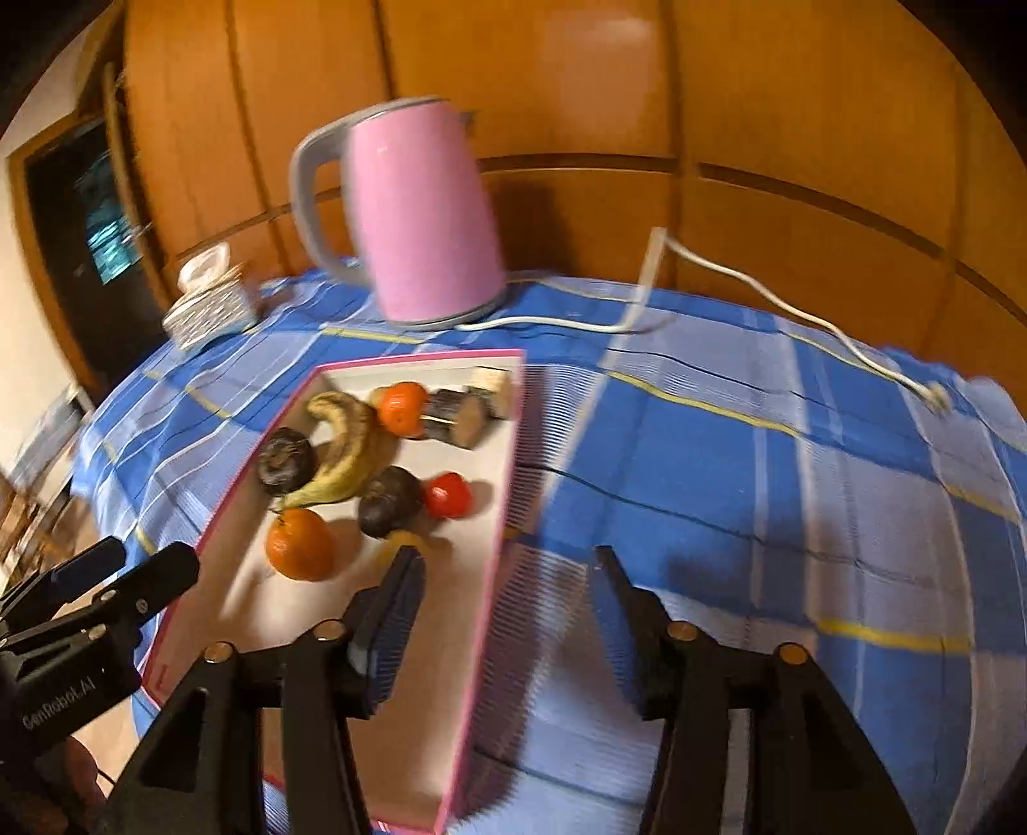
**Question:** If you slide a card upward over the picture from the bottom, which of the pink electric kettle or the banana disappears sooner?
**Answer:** the banana

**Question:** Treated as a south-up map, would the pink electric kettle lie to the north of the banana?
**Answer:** no

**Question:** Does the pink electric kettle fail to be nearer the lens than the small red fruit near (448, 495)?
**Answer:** yes

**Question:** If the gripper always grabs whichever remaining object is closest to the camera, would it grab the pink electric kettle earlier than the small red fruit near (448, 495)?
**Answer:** no

